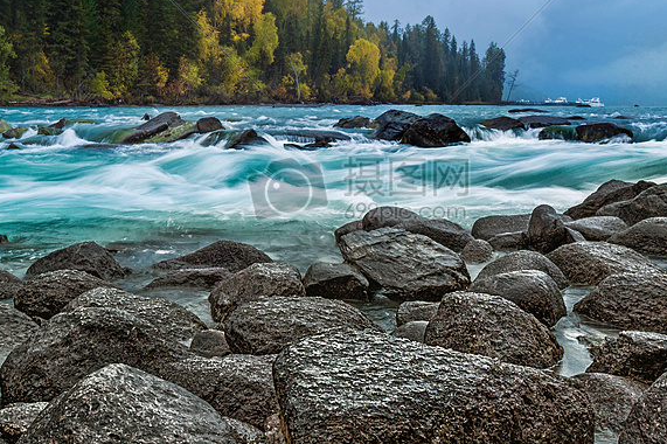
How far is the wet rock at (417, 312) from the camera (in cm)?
405.5
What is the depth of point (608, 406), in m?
2.649
